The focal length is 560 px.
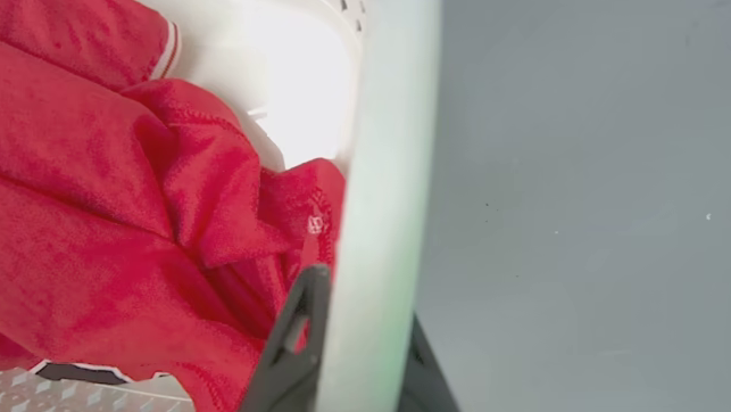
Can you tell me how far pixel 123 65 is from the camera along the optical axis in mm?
235

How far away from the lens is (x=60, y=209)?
195 millimetres

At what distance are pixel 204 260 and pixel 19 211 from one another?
6.8cm

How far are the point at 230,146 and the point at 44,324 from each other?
0.315 ft

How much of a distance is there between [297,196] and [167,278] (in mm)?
60

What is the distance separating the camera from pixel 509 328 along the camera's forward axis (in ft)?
1.31

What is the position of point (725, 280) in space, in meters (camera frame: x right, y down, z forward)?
(0.239, 0.050, 0.381)

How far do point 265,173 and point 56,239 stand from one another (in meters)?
0.08

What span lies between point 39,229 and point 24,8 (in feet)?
0.29

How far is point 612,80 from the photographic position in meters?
0.39

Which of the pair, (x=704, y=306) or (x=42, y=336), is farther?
(x=704, y=306)

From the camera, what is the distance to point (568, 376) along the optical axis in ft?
1.29

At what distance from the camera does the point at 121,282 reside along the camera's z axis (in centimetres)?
19.9

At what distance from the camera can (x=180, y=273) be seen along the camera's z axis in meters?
0.21

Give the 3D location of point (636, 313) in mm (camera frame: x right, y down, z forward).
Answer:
(184, 73, 388)

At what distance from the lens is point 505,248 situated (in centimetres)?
40.3

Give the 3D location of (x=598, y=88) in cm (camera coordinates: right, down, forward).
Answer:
(15.6, -7.9, 39.3)

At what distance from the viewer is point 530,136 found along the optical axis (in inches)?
15.80

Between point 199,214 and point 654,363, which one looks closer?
point 199,214

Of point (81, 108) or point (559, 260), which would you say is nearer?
point (81, 108)

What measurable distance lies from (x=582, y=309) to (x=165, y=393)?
0.28m
